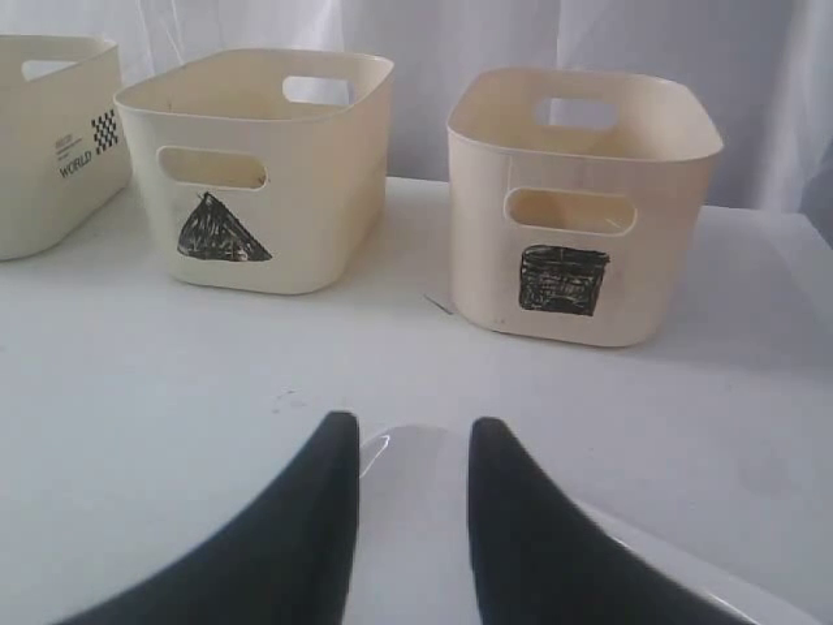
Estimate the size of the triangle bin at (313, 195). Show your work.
Physical size ≈ 23.4 cm
Edge pixels: (132, 164), (386, 177)
Apparent size = sqrt((386 - 132)^2 + (177 - 164)^2) = 254 px
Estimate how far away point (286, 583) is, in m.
0.07
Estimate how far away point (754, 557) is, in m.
0.32
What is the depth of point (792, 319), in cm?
50.3
